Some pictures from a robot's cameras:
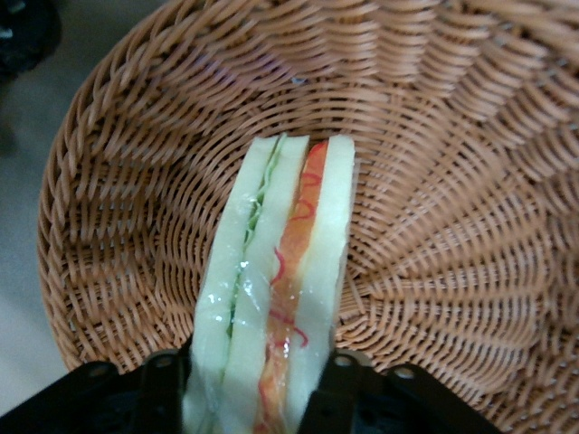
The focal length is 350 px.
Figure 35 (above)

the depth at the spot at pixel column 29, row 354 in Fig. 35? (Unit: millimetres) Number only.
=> 276
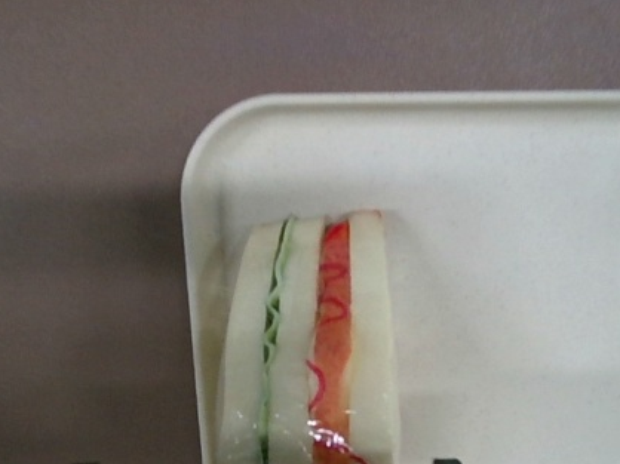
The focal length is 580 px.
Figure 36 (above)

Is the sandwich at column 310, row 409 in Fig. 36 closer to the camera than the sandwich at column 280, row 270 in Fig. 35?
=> No
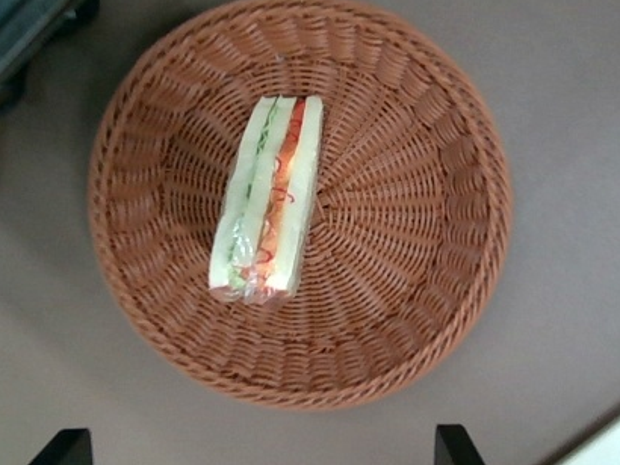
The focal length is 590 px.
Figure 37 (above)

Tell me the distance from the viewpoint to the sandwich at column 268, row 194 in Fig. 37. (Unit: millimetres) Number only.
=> 370
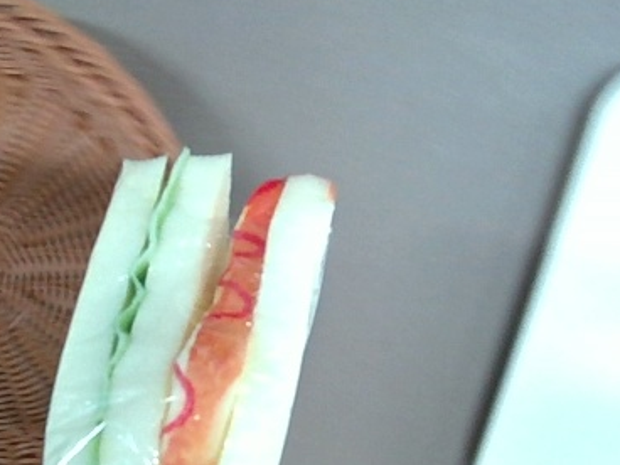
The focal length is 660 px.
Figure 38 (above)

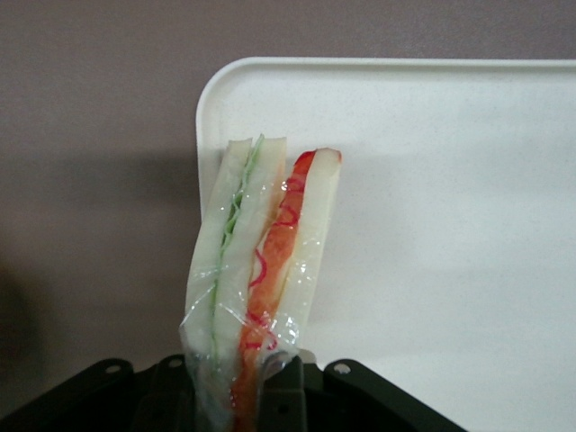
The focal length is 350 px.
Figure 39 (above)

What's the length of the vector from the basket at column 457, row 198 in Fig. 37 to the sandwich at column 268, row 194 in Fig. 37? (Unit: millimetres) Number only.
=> 142
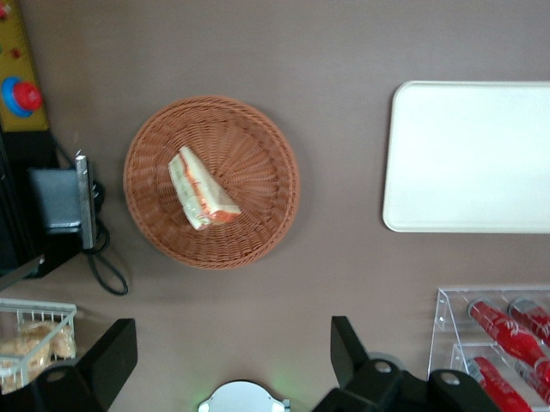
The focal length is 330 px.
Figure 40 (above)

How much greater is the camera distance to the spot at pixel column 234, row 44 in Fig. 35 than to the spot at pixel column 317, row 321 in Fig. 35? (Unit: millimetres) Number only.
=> 29
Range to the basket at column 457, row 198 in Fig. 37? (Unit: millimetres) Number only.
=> 421
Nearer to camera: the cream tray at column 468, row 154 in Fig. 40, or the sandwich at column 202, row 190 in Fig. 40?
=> sandwich
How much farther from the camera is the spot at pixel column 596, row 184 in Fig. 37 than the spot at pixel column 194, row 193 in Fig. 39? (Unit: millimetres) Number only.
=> 215
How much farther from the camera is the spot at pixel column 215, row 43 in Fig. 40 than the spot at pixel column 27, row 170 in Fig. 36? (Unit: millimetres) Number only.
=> 329
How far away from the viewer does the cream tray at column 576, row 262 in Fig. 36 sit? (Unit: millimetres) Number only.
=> 202
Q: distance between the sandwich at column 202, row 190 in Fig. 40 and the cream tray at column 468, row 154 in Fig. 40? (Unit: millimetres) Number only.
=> 470
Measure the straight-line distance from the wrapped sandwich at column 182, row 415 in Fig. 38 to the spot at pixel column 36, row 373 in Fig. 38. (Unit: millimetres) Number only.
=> 287
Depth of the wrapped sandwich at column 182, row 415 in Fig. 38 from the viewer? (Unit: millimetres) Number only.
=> 111
